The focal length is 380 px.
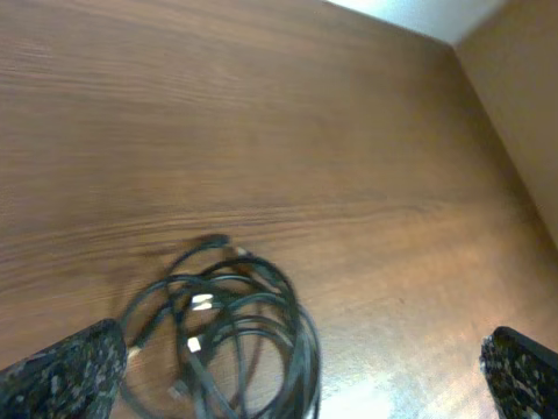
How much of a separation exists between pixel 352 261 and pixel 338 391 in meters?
0.15

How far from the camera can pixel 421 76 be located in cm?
76.2

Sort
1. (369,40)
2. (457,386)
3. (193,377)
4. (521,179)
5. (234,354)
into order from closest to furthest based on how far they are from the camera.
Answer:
(193,377) < (234,354) < (457,386) < (369,40) < (521,179)

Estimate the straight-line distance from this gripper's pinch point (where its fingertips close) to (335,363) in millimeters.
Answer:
316

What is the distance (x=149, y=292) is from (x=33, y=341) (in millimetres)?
82

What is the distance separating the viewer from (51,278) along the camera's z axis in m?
0.29

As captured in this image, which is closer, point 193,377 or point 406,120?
point 193,377

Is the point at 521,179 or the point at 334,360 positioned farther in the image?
the point at 521,179

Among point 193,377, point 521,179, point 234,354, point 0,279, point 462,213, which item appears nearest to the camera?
point 0,279

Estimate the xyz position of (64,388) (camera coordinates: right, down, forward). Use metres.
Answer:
(-0.041, 0.034, 0.075)

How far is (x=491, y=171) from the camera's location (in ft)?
2.47

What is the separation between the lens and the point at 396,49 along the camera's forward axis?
0.75 m

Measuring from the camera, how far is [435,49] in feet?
2.83

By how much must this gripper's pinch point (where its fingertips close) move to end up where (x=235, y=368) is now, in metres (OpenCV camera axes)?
(-0.045, 0.104, 0.236)

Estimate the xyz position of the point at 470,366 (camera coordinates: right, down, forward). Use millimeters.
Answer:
(255, 209, 479)

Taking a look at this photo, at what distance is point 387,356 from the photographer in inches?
16.49

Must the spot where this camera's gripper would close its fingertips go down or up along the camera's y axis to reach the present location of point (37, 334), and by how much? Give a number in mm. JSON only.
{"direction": "down", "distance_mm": 53}

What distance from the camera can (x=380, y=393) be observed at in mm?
393

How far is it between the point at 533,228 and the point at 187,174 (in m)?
0.73

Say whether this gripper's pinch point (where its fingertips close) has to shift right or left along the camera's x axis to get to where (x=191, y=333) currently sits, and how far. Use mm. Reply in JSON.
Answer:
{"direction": "left", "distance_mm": 81}

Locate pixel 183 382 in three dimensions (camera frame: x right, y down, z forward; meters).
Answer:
(-0.075, 0.137, 0.306)

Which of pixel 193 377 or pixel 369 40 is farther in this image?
pixel 369 40

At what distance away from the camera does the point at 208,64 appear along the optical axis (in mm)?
464

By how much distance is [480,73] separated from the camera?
88.5 centimetres

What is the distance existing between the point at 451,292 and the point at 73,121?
0.50 metres

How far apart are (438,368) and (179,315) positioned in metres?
0.33

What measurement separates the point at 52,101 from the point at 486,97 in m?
0.90
